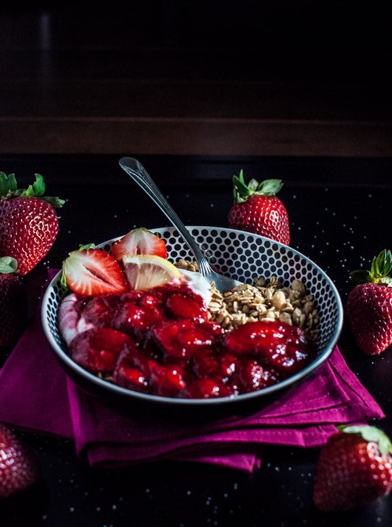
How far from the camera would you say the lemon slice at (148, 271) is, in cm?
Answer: 52 cm
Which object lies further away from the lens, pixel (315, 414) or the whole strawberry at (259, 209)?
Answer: The whole strawberry at (259, 209)
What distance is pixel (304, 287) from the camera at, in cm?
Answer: 53 cm
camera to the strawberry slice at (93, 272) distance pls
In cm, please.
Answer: 52 cm
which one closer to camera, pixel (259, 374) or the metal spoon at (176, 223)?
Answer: Pixel (259, 374)
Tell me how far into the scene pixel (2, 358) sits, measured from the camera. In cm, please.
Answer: 52 cm
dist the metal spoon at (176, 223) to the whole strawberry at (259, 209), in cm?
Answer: 6 cm
